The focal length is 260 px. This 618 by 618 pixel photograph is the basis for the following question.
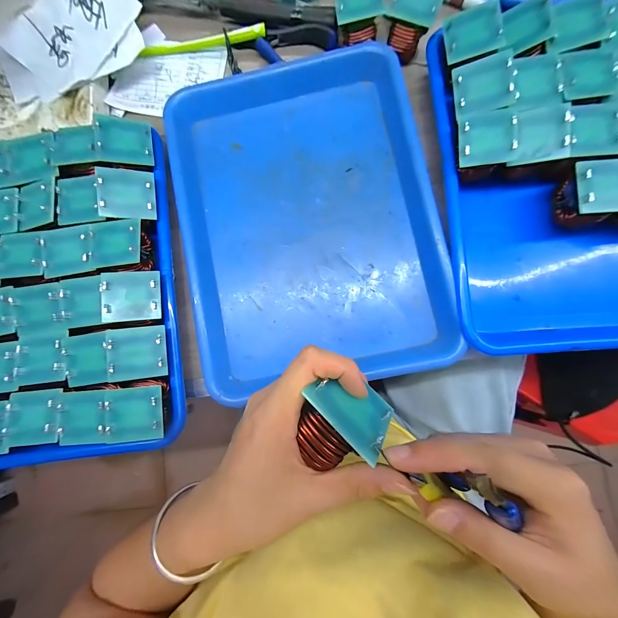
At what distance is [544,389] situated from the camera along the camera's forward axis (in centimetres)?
46.7

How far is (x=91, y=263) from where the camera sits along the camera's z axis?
244mm

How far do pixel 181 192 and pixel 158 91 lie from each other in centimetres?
15.4

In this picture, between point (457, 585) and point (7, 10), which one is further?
point (7, 10)

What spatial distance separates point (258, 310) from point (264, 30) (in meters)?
0.311

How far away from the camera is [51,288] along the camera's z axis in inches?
9.48

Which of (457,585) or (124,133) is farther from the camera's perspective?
(124,133)

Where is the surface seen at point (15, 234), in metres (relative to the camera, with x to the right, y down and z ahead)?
(-0.282, -0.072, 0.254)

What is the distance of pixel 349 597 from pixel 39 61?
55.4cm

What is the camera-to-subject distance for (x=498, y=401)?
0.319 meters

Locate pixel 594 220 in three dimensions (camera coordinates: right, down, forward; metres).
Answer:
(0.269, -0.083, 0.249)

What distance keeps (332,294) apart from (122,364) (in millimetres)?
201

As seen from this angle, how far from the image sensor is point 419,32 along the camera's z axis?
26.8 cm

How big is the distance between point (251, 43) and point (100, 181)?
0.773ft

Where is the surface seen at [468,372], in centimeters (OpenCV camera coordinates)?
(19.4, 7.7, 32.1)

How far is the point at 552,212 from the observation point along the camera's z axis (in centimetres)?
26.3

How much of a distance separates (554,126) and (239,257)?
30.9 centimetres

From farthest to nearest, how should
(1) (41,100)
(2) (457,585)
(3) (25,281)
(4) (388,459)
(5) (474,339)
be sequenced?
(1) (41,100) > (3) (25,281) > (5) (474,339) > (2) (457,585) > (4) (388,459)

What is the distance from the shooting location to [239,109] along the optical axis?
0.295m

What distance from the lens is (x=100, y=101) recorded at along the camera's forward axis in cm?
29.7

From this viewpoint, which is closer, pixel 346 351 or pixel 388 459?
pixel 388 459

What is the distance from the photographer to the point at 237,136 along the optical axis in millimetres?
296

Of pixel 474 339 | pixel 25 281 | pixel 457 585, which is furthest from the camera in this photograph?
pixel 25 281
